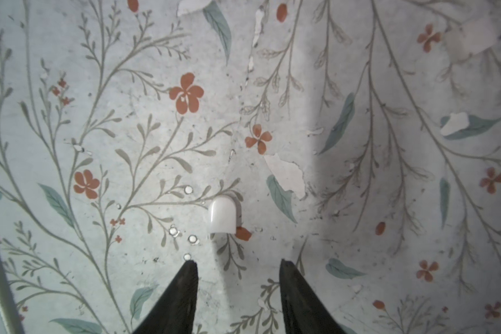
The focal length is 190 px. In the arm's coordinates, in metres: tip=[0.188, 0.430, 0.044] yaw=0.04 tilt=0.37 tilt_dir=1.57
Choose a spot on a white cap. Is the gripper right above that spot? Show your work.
White cap: pixel (224, 216)
Going straight down, the gripper lands at: (238, 249)
Error right in the picture ≈ -0.009 m
Error up in the picture ≈ 0.020 m
Picture right, in the arm's axes = (cos(yaw), sin(yaw)) = (cos(0.04), sin(0.04)) = (0.999, 0.040)
Picture up, in the arm's axes = (-sin(yaw), cos(yaw)) = (-0.040, 0.999)
Move = error right × picture right + error up × picture up = -0.009 × (0.999, 0.040) + 0.020 × (-0.040, 0.999) = (-0.010, 0.020) m
Target = tip + move = (0.188, 0.430) + (-0.010, 0.020) = (0.178, 0.450) m
Distance to move = √((-0.010)² + 0.020²) = 0.022 m
Lined up (within 0.02 m)? 0.022 ≥ 0.02, so no
